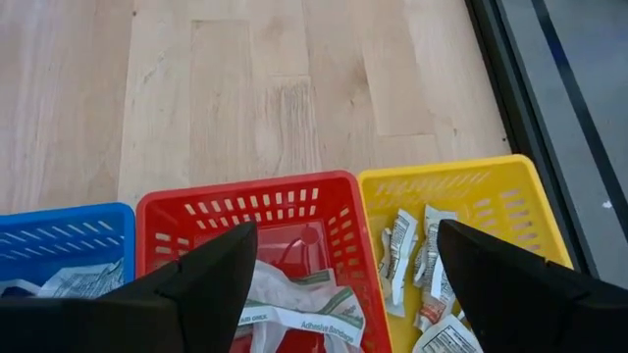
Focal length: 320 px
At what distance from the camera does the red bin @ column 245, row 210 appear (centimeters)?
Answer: roughly 18.7 centimeters
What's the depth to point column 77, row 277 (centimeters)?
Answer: roughly 18.0 centimeters
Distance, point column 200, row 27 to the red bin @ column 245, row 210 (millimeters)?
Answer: roughly 170 millimeters
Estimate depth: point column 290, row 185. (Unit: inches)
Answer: roughly 6.7 inches
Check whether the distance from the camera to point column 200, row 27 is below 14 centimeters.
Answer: no
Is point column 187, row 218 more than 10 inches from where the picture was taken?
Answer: no
